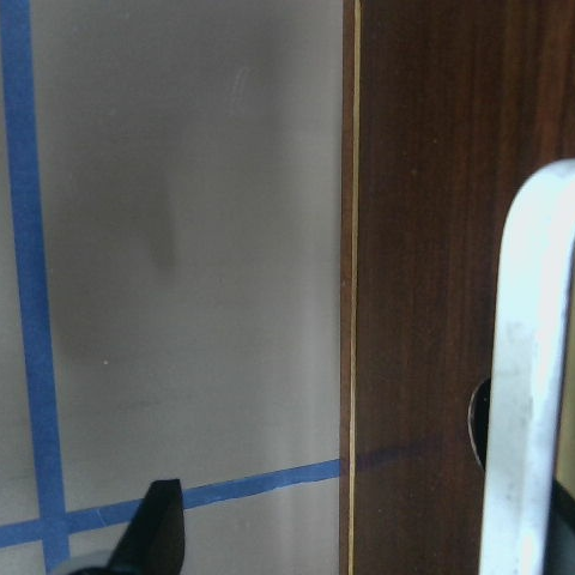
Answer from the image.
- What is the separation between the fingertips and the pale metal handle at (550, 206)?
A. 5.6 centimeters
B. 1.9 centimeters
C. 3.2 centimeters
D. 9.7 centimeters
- D
